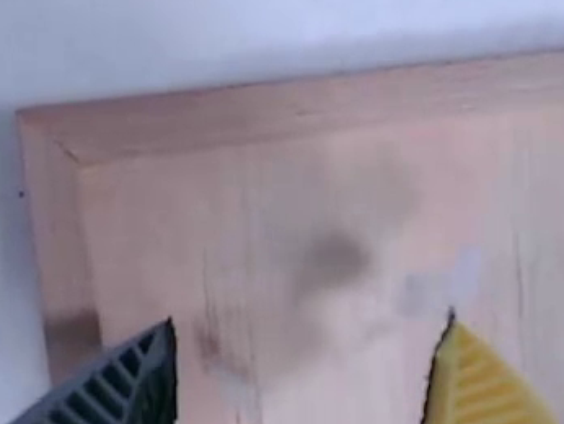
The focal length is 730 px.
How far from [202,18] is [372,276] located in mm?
59

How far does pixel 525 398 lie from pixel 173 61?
82mm

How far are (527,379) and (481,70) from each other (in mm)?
62

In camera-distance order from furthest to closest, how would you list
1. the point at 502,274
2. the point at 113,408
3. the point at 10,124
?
the point at 502,274, the point at 10,124, the point at 113,408

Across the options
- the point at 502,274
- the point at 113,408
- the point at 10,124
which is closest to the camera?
the point at 113,408

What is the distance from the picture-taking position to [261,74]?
0.456 feet

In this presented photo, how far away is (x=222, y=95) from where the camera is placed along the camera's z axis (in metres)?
0.132

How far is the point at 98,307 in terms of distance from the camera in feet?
0.433

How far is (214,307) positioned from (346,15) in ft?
0.200

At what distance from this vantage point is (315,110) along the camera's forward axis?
13.6 cm

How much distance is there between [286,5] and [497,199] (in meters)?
0.056

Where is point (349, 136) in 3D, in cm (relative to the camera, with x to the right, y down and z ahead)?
(1.3, -1.5, 14.3)

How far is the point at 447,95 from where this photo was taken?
5.56 inches

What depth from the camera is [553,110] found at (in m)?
0.152

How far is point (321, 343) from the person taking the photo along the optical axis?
0.142 m

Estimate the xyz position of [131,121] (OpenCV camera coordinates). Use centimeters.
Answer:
(-2.7, -1.6, 12.8)

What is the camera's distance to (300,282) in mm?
141

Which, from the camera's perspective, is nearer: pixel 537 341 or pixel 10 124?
pixel 10 124

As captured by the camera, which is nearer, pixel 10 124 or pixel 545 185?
pixel 10 124

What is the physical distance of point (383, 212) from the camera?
14.5 centimetres

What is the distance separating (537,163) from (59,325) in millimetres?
98

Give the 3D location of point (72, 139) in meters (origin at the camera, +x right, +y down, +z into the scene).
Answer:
(-0.037, -0.013, 0.126)

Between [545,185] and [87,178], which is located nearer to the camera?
[87,178]
